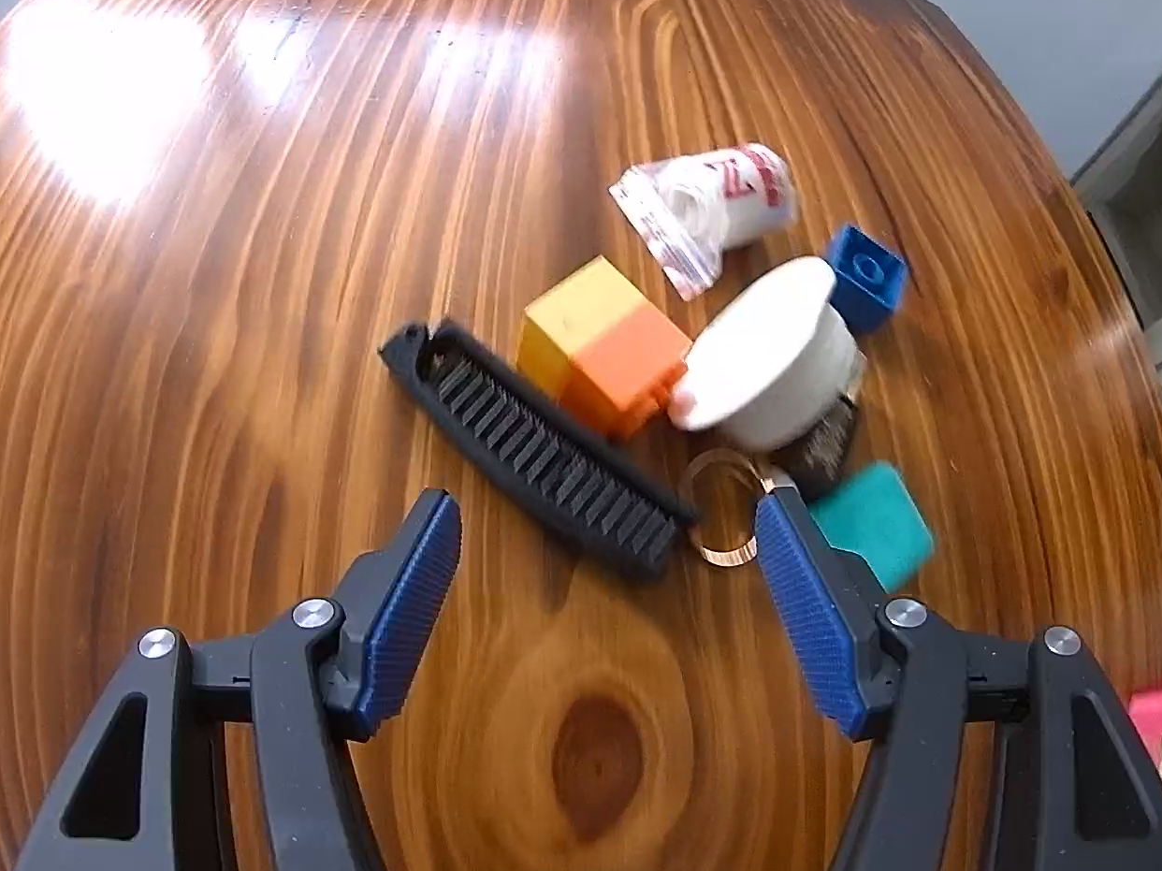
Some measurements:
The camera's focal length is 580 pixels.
- Which horizontal direction does the blue brick @ (866,276) take toward the yellow-orange block @ (602,352) in this image, right or left?
= left
- With the gripper fingers opening to 0.06 m, is the black comb narrow enough to fit between them? True or false?
= True
- If the blue brick @ (866,276) were pushed to the white jar, would it move closer to the viewer or farther from the viewer?
= closer
- The location of the white tube @ (715,204): how do I move the blue brick @ (866,276) there, using the camera's left/right, up/down and forward/back? (in m)
= 0.070 to the left, 0.020 up, 0.027 back
